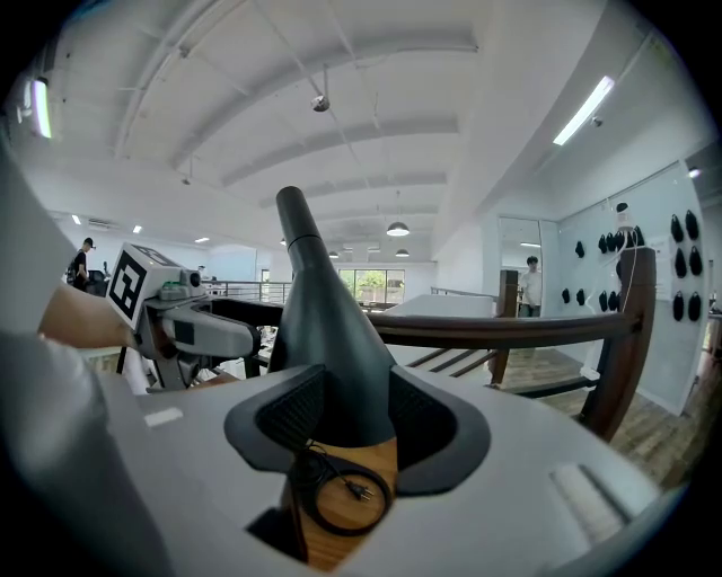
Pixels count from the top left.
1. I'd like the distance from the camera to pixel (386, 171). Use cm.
Pixel (386, 171) sits about 386 centimeters away.
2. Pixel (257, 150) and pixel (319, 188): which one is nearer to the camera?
Pixel (257, 150), it seems.
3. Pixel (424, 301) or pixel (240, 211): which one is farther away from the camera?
Looks like pixel (240, 211).
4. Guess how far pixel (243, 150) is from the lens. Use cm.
283 centimeters.
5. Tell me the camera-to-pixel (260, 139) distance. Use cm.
Roughly 262 centimeters from the viewpoint.
